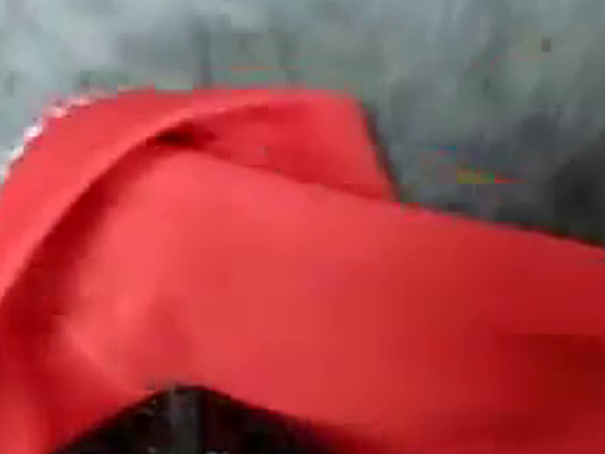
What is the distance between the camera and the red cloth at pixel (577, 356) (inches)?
4.7
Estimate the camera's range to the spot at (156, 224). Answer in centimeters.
10.8
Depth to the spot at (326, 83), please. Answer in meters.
0.101
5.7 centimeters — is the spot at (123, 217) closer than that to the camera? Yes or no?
no
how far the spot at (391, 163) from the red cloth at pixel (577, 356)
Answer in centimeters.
3.2
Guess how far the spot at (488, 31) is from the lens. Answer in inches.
3.9
